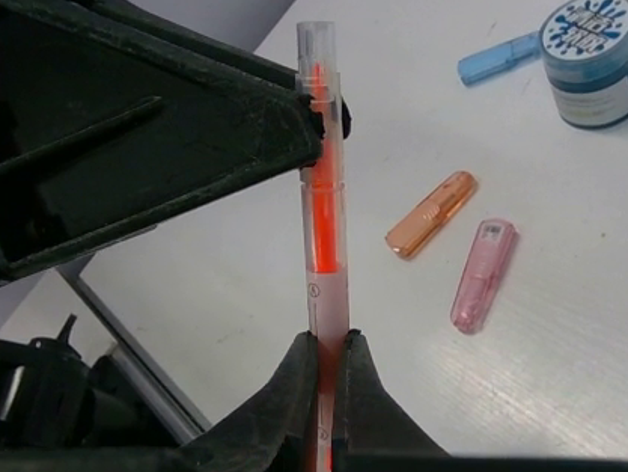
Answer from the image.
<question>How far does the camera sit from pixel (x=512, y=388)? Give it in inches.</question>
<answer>14.4</answer>
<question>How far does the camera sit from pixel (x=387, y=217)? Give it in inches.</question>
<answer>19.4</answer>
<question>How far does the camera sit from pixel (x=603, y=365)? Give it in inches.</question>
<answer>13.5</answer>
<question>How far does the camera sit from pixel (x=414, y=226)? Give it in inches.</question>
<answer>18.1</answer>
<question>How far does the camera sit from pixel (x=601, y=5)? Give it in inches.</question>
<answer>15.5</answer>
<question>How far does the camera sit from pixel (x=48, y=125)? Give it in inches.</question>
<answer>5.6</answer>
